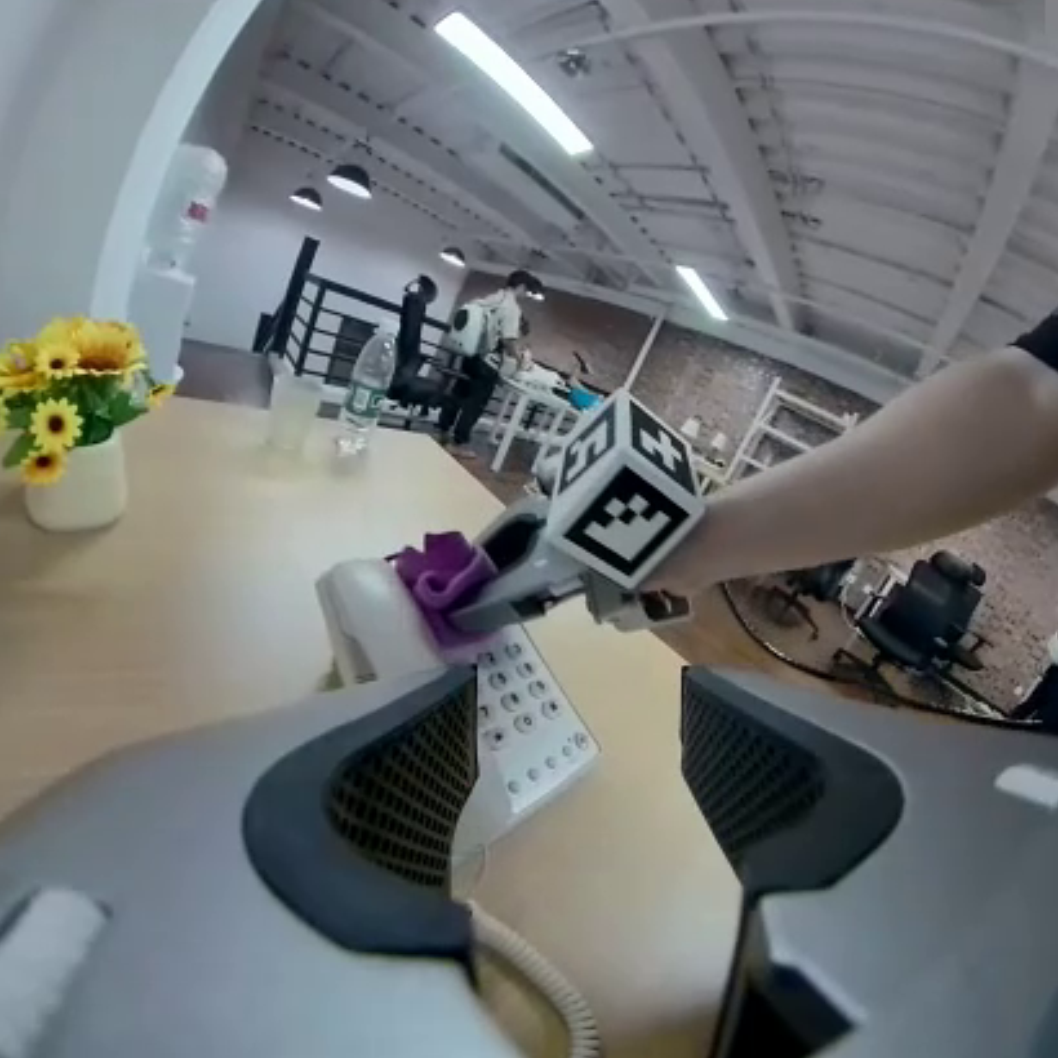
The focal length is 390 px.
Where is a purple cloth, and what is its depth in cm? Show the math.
Location: (450, 574)
Edge pixels: (419, 607), (490, 565)
Size in the image = sqrt((490 - 419)^2 + (607 - 565)^2) = 82 px
Real size ≈ 5.6 cm
Distance = focal length * real size / size in the image = 390 * 5.6 / 82 = 26.6 cm
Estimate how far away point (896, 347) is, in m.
3.52
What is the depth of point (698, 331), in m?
5.07
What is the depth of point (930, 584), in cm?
222.1
